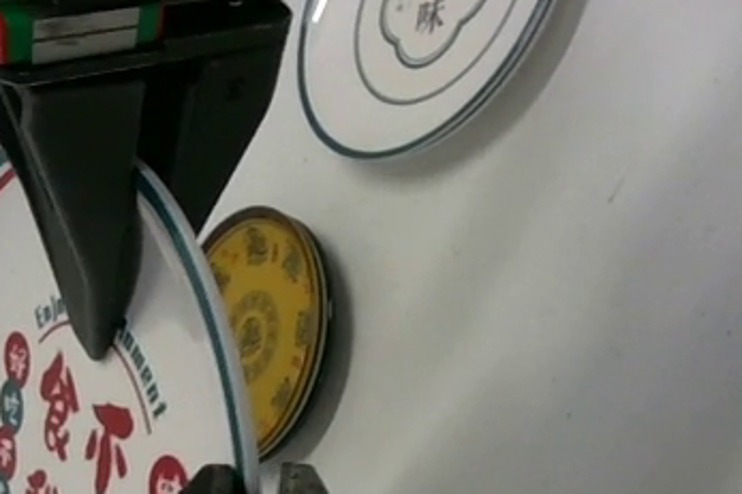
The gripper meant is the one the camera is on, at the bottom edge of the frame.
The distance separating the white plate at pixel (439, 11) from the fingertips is 35.3 cm.
